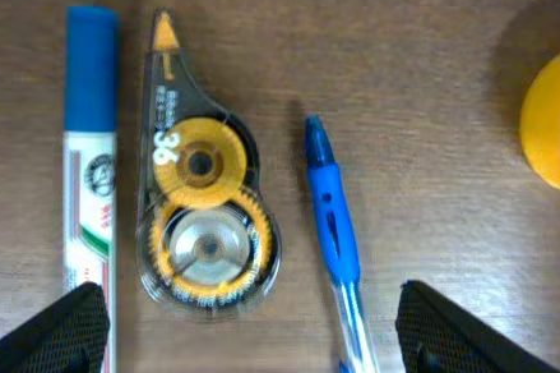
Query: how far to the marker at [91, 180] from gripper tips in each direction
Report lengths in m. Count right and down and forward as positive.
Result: (-0.051, -0.008, 0.042)
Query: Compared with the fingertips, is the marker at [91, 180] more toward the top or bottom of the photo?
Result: top
